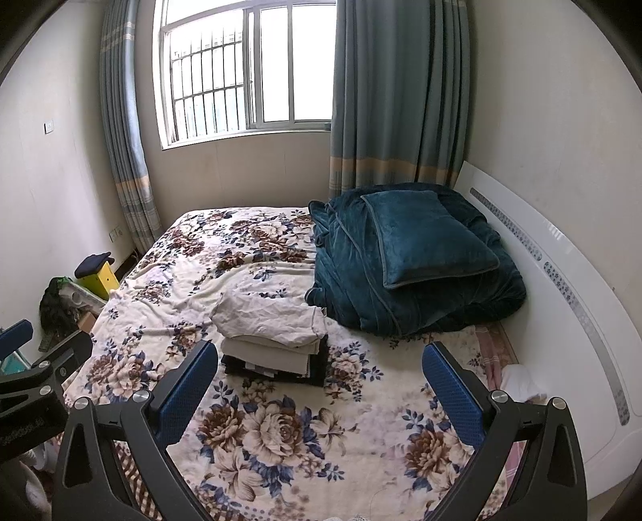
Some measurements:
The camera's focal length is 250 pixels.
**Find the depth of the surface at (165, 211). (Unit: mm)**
1858 mm

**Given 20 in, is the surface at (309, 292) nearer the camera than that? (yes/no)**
no

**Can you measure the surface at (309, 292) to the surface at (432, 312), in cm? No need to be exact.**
47 cm

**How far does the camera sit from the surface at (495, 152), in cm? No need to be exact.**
96 cm

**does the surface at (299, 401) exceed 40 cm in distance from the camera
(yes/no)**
yes

